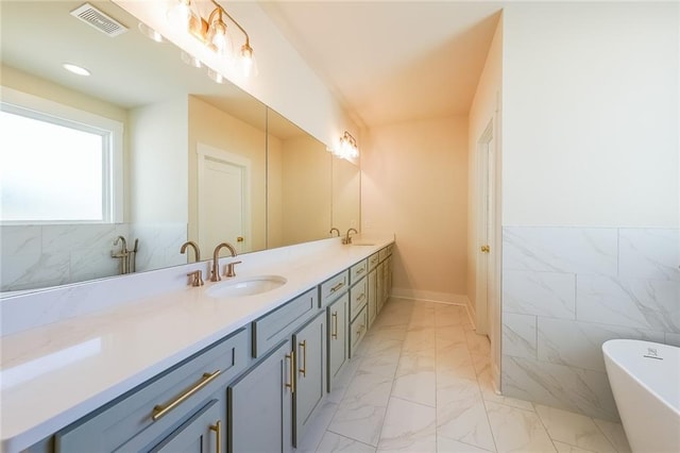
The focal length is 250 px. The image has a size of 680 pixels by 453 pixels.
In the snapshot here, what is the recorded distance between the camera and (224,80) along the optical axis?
142 cm

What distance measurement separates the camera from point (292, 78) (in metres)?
2.07

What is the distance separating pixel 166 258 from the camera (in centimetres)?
114

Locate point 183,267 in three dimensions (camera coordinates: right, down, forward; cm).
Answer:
(-75, 20, 121)

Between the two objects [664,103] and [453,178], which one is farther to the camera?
[453,178]

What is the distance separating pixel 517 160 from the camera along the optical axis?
5.28ft

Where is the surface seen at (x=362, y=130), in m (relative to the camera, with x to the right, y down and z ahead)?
(0.34, -1.44, 3.77)

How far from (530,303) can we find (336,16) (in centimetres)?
231

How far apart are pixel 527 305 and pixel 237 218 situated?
76.0 inches

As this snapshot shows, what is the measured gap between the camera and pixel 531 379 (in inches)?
63.7

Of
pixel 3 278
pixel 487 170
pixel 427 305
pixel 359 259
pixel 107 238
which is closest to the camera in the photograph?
pixel 3 278

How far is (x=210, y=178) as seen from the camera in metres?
1.39

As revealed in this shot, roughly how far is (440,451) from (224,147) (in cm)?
202

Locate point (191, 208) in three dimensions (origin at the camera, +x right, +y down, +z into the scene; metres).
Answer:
(-0.75, -0.09, 1.28)

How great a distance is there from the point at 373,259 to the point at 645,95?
2059 millimetres

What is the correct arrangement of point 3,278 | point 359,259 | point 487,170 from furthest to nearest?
point 487,170, point 359,259, point 3,278

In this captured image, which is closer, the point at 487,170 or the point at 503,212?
the point at 503,212

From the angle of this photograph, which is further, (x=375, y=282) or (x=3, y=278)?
(x=375, y=282)

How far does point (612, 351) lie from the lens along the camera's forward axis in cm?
133

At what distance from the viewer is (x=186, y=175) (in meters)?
1.25

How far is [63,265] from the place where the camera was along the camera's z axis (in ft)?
2.75

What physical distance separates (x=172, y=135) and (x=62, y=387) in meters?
1.03

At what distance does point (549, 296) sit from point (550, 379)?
52 cm
